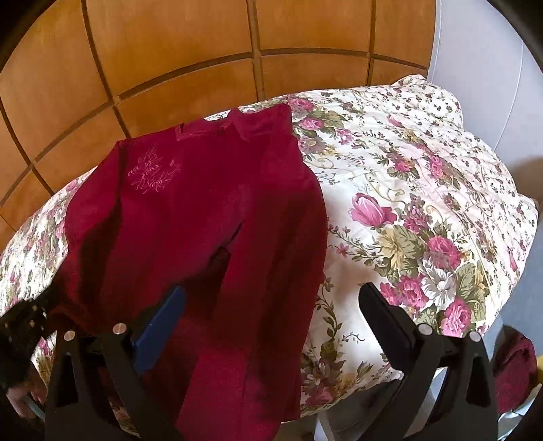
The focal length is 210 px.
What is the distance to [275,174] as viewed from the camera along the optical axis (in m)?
0.216

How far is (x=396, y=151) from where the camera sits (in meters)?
0.341

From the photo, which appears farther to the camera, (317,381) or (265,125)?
(265,125)

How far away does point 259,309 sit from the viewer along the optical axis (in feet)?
0.470

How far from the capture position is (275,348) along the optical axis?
0.461ft

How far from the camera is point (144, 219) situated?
9.78 inches

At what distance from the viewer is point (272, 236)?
0.578 feet

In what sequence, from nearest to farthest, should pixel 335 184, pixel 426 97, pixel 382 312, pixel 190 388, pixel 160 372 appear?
pixel 382 312
pixel 190 388
pixel 160 372
pixel 335 184
pixel 426 97

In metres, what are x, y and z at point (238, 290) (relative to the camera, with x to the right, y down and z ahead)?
(-0.024, 0.050, 0.144)

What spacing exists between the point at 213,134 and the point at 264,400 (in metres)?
0.391

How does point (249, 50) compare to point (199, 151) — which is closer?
point (199, 151)

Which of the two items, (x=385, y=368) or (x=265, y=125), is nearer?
(x=385, y=368)

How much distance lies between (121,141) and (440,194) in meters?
0.629

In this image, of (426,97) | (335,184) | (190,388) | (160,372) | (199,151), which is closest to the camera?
(190,388)

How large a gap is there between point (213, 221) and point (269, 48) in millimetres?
496

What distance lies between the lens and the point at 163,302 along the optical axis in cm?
8.3

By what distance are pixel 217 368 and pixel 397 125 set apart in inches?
22.41

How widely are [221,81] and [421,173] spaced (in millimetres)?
501

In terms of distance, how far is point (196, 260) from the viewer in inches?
6.59

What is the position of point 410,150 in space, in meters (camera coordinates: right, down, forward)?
(0.285, -0.147, 0.343)

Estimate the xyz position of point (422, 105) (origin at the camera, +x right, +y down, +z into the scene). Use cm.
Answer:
(49.4, -38.1, 47.2)

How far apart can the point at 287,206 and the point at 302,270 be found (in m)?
0.064

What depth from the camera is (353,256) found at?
216 mm
